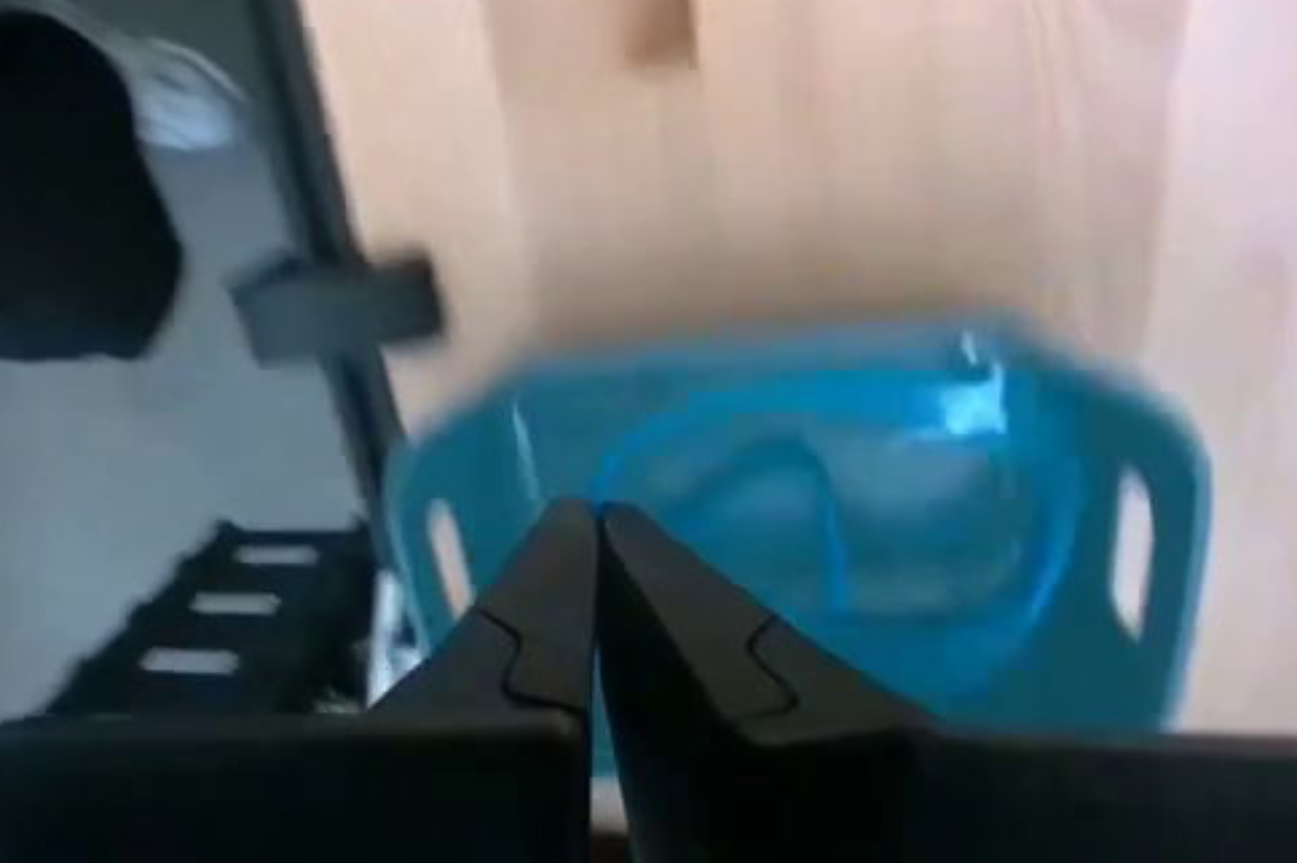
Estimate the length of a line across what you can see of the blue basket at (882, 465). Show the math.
Physical size: about 14.8 cm
Edges: (418, 441), (1202, 556)
Size in the image = sqrt((1202 - 418)^2 + (556 - 441)^2) = 792 px
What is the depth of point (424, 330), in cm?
23.0
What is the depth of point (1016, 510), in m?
0.22
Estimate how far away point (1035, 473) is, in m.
0.21
